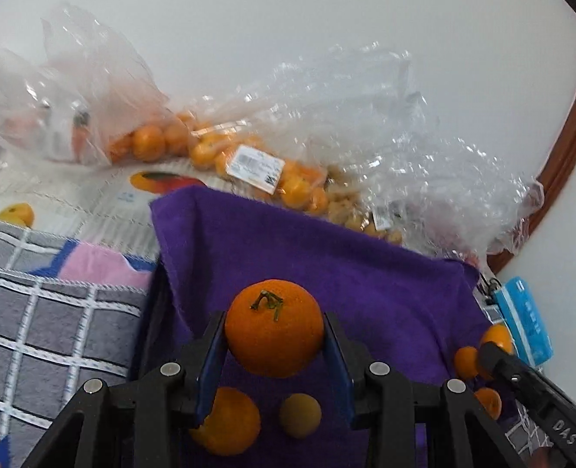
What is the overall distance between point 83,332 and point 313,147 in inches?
11.08

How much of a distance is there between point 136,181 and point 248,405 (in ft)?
0.716

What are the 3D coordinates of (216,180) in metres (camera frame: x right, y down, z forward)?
(-0.077, -0.059, 0.277)

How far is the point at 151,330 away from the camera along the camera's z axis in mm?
113

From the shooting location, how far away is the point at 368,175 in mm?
308

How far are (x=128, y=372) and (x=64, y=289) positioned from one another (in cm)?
8.4

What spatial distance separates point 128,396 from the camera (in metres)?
0.060

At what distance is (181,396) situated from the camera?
0.064 meters

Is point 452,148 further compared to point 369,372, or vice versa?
point 452,148

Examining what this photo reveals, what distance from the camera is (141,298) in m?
0.143

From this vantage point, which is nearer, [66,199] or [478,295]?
[66,199]

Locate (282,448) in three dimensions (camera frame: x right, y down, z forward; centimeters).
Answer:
(-0.1, 11.3, 10.8)

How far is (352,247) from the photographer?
0.243 metres

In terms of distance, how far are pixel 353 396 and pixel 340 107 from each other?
297 millimetres

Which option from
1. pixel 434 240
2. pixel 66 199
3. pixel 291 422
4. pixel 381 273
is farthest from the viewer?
pixel 434 240

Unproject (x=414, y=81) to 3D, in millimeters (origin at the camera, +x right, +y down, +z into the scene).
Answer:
(187, -226, 315)

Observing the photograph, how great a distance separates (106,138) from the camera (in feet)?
0.626

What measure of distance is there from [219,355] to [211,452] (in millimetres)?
50

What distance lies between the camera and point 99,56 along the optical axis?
121 mm

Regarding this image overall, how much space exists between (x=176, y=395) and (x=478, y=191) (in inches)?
13.67

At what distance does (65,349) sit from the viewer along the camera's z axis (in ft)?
0.315

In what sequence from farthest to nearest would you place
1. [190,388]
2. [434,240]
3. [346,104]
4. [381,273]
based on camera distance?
[434,240]
[346,104]
[381,273]
[190,388]

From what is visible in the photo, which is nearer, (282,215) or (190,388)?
(190,388)
